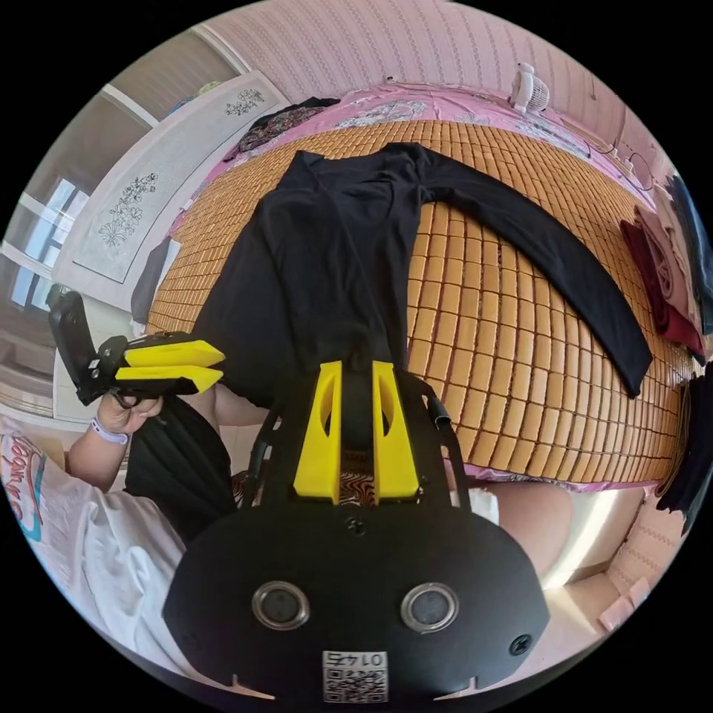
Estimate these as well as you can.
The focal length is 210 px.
1. How far away from the viewer does the bamboo mat at pixel column 513, row 348 sit?
0.202 m
2. Please tell me the depth of the spot at column 290, row 221 as seen from the camera.
0.333 m
3. Tell me: the spot at column 186, row 311 or the spot at column 228, row 350, which is nearer the camera?
the spot at column 228, row 350
4. How far off is the spot at column 480, row 532 from whoever took this picture?
0.039 m
5. Let me know the depth of the spot at column 217, row 324.
0.345 m
6. Check whether the distance from the camera to the spot at column 517, row 375 exceeds 0.08 m. Write 1 for yes and 0 for no.
1
